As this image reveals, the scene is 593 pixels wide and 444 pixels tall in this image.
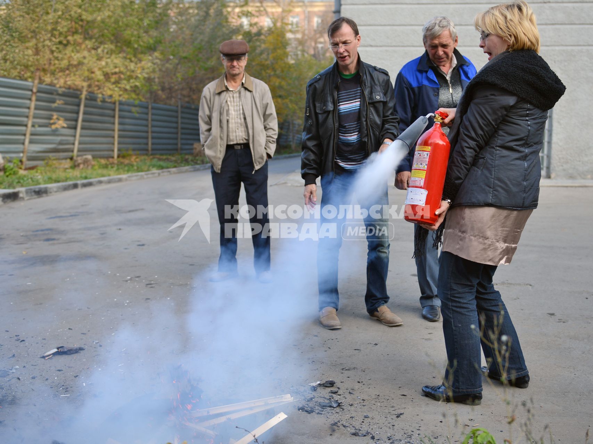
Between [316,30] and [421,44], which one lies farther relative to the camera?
[316,30]

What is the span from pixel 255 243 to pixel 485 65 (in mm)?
3237

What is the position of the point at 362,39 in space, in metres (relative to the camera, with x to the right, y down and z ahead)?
(1.44, -4.00, 12.53)

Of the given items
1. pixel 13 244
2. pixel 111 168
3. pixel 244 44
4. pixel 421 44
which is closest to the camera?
pixel 244 44

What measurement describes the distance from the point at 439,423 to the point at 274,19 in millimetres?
27111

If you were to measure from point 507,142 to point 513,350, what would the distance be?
1153 mm

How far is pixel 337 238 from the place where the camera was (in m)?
4.32

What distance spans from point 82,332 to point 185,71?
20572 millimetres

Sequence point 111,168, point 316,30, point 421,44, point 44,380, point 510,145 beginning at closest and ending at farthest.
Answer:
1. point 510,145
2. point 44,380
3. point 421,44
4. point 111,168
5. point 316,30

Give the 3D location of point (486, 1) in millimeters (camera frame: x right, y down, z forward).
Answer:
(3999, -4645, 12039)

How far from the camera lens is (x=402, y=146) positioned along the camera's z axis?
12.9ft

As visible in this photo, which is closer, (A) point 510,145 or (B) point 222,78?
(A) point 510,145

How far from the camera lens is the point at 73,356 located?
361 centimetres

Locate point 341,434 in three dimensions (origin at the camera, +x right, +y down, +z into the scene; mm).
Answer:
(209, 991, 2668)

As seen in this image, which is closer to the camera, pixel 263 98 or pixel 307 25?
pixel 263 98

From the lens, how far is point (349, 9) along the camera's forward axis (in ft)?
40.4

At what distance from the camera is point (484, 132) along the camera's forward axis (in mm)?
2734

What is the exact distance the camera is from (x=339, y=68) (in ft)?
13.7

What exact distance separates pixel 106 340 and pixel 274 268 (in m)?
2.30

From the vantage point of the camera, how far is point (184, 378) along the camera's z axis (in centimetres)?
297

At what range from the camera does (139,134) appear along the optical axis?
66.5 feet

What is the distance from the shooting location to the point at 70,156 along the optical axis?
1602cm

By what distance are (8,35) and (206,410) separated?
1416 cm
